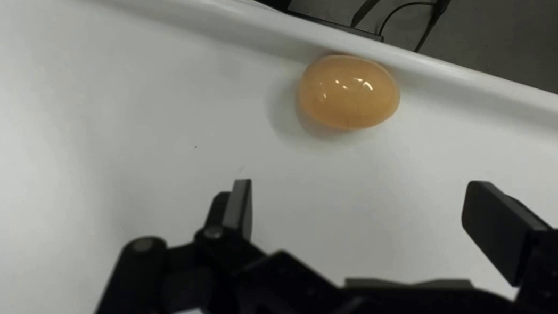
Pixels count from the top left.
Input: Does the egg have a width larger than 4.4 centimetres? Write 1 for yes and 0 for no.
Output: 1
